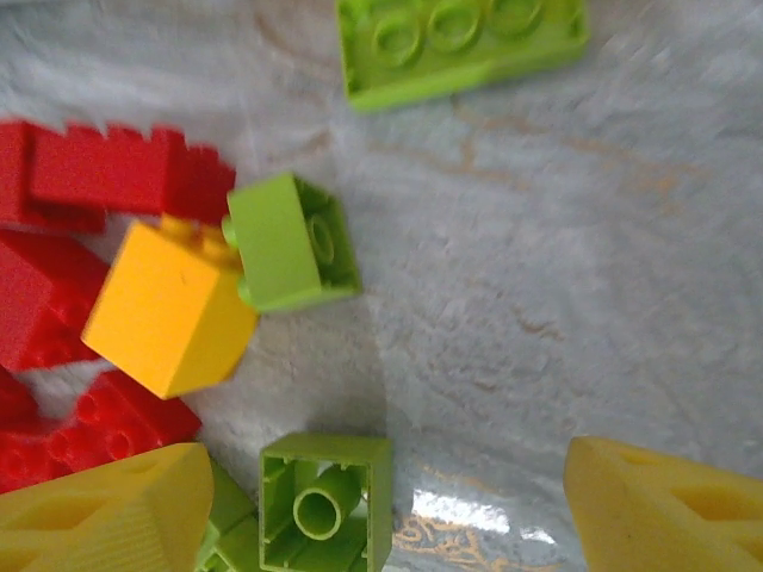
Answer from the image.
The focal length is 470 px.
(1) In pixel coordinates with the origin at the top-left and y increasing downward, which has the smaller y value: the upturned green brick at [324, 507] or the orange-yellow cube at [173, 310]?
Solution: The orange-yellow cube.
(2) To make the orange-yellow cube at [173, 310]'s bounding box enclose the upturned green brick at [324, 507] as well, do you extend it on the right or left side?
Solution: Right.
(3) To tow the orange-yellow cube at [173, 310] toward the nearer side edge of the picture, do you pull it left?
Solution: Yes.
